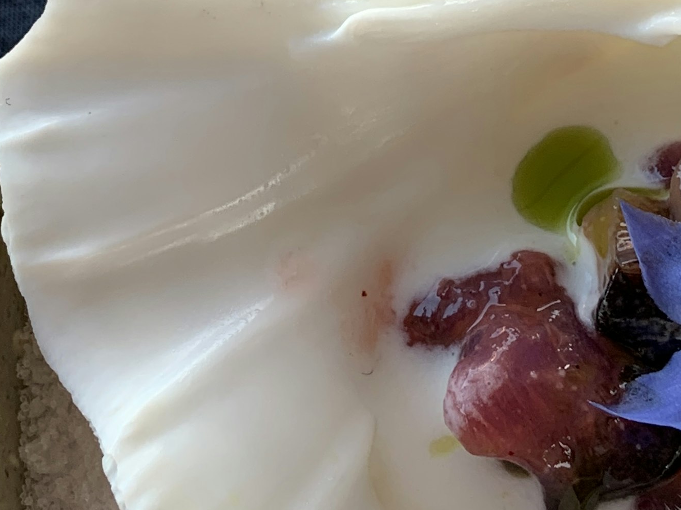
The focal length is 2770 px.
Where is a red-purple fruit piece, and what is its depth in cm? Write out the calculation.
Position in the image: (553, 406)
Endpoints: (472, 327), (632, 487)
Apparent size = √((632 − 472)² + (487 − 327)²) = 226 px
Physical size ≈ 1.8 cm
Depth = focal length × physical size / apparent size = 2770 × 1.8 / 226 = 22.1 cm
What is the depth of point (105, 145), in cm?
22.5
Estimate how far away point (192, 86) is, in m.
0.226
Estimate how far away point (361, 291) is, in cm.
23.4
